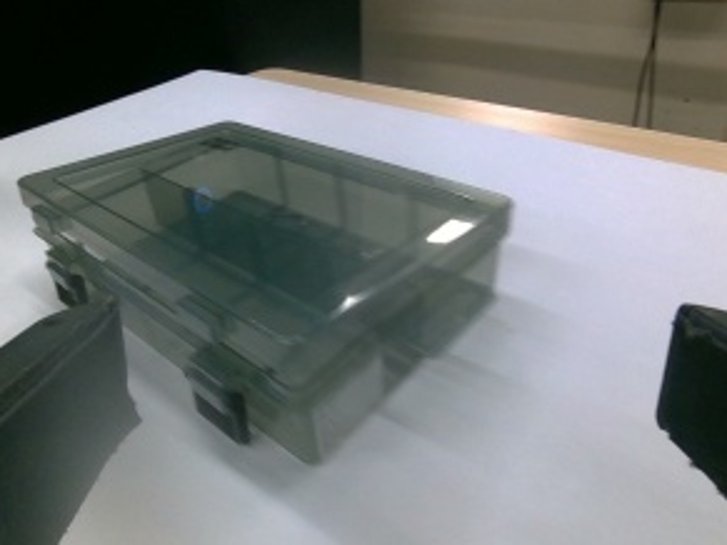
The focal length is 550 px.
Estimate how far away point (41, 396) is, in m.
0.068
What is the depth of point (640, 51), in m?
1.292
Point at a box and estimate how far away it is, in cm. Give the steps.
Pixel: (276, 248)
Edge pixels: (34, 228), (451, 340)
Size in pixels = sqrt((451 - 34)^2 + (340 - 228)^2) = 432 px
Real size ≈ 20.7 cm
Depth = focal length * real size / size in pixels = 550 * 20.7 / 432 = 26.4 cm
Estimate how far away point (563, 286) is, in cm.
25.4
